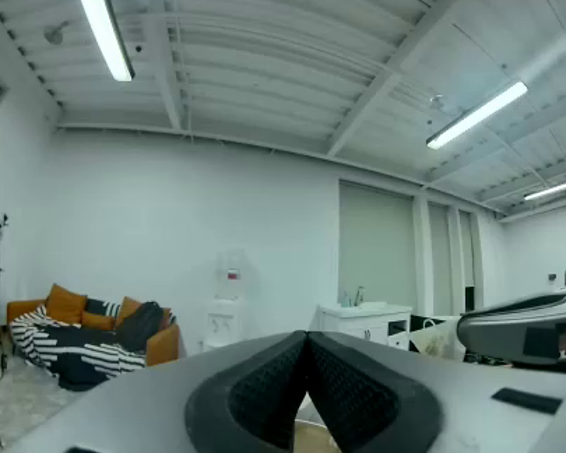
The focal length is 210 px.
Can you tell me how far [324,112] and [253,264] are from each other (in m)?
1.857

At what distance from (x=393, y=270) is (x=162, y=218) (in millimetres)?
3094

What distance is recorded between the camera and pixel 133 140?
227.7 cm

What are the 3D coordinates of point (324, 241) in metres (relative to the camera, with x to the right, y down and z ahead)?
(0.514, 0.182, 2.550)

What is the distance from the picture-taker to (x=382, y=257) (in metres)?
2.806

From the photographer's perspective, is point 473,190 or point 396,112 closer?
point 396,112

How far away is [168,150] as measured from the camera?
235.4cm

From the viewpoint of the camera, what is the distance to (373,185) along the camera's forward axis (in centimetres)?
294.5

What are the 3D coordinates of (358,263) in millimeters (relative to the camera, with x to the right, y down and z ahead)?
(1008, 502, 2689)

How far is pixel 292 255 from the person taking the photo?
2419mm

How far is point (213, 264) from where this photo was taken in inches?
86.74

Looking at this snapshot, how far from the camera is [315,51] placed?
1.417 metres

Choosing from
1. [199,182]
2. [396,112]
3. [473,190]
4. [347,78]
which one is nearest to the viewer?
[347,78]

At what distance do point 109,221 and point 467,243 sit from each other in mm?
6033

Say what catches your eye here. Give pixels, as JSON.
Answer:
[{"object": "sofa", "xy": [92, 332]}]

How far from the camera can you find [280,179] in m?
2.596

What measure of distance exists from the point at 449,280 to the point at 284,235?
3148 mm

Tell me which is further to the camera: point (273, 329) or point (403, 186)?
point (403, 186)
